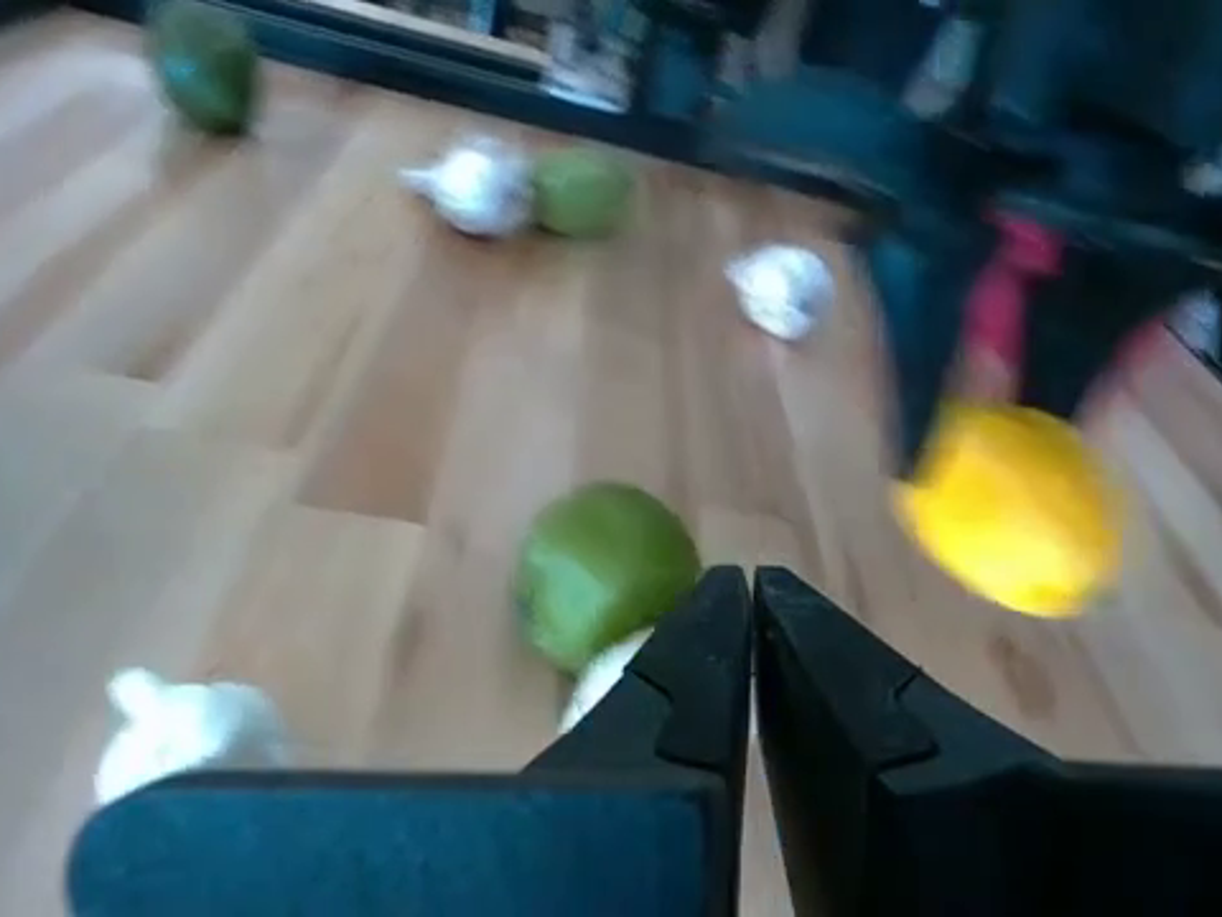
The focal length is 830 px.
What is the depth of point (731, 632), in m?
0.082
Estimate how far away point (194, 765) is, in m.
0.150
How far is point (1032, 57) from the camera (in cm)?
20.4
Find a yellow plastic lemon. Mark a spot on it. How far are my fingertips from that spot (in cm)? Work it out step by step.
Where the fingertips would meet: at (756, 609), depth ~ 11.0 cm
Yellow plastic lemon: at (1006, 505), depth ~ 22.1 cm
Forward = object depth - fingertip depth = 22.1 - 11.0 = 11.1 cm
Right of the fingertips ~ 7.8 cm
Down from the fingertips ~ -0.8 cm
Straight-line distance = sqrt(forward**2 + right**2 + down**2) = sqrt(11.1**2 + 7.8**2 + (-0.8)**2) = 13.6 cm
